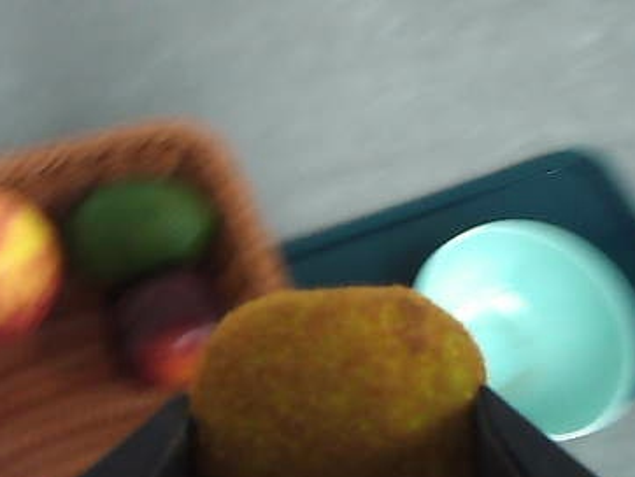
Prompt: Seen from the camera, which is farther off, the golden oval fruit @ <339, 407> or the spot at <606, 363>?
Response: spot at <606, 363>

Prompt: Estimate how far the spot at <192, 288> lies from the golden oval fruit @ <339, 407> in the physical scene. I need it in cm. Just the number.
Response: 29.0

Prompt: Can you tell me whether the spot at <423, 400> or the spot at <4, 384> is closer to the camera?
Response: spot at <423, 400>

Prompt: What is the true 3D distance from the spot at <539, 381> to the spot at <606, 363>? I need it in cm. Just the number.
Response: 3.8

